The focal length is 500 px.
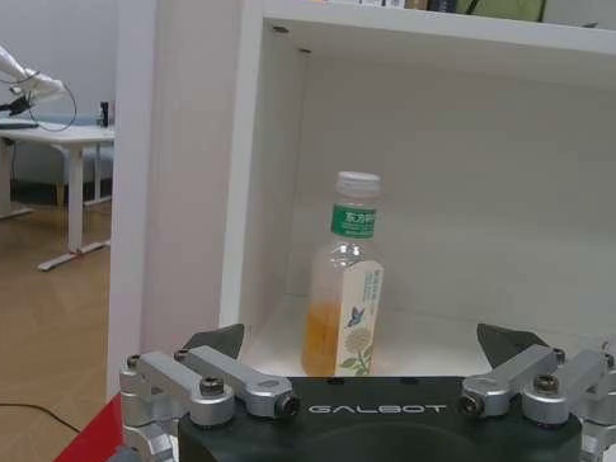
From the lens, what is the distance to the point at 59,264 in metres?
2.915

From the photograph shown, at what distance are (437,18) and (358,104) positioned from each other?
255 millimetres

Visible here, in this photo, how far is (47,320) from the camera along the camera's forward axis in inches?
88.26

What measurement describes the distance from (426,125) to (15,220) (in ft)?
12.666

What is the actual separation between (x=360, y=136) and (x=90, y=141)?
8.494 ft

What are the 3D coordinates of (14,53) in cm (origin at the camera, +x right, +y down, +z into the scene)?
(-236.9, -143.7, 410.8)

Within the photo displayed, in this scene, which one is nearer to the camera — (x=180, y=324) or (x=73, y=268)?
(x=180, y=324)

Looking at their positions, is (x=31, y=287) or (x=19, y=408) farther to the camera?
(x=31, y=287)

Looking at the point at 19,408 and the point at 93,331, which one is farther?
the point at 93,331

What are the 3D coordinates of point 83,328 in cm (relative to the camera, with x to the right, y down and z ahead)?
(-96.4, 41.6, 220.4)

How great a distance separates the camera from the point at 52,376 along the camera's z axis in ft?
5.995

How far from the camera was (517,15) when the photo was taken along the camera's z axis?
48.3 centimetres

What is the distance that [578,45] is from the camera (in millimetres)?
378

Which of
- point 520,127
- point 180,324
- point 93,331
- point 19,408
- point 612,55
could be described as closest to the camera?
point 612,55

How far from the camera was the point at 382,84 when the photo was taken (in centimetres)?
63.3

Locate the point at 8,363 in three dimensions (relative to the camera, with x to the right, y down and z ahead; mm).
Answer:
(-1087, 481, 1876)

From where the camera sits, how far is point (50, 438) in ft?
4.953

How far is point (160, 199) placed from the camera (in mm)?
732

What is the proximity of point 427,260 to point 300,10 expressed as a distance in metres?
0.386

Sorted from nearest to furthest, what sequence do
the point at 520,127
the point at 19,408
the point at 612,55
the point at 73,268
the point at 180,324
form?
the point at 612,55 → the point at 520,127 → the point at 180,324 → the point at 19,408 → the point at 73,268

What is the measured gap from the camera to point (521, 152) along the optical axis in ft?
2.047

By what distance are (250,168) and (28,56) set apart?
4666 mm

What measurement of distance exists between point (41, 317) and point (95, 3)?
12.701ft
